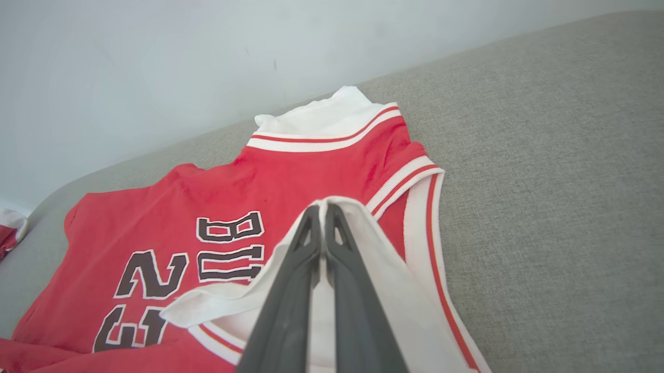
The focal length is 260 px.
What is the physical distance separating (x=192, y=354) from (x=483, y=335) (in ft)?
0.575

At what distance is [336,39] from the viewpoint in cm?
39.9

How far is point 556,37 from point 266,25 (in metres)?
0.378

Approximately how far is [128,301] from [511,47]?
0.451m

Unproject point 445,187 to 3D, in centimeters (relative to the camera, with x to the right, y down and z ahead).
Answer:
(8.1, -1.4, 18.1)

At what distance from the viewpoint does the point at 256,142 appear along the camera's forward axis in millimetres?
258

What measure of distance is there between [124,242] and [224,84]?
0.336 m

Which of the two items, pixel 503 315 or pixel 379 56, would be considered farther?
pixel 379 56

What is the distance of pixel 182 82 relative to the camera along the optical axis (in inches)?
18.20

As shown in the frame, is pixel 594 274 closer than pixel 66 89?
Yes

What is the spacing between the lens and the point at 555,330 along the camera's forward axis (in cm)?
11.9

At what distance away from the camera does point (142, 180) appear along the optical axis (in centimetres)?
36.7

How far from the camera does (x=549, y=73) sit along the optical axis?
21.2 cm

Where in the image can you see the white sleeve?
(383, 270)

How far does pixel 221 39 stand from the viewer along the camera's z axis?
1.324 feet

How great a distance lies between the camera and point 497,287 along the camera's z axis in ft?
0.450

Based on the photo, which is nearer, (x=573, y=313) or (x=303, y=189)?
(x=573, y=313)

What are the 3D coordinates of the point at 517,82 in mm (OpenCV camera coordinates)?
(163, -111, 218)
